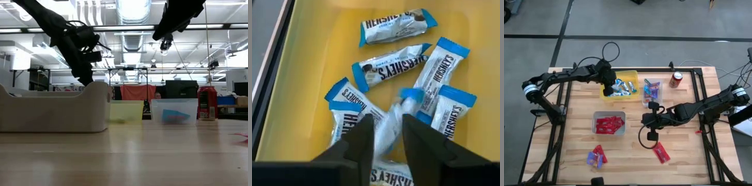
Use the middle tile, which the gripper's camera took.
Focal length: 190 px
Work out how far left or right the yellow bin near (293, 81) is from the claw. Looks like 0.089 metres left.
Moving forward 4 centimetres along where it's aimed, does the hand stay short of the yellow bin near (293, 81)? Yes
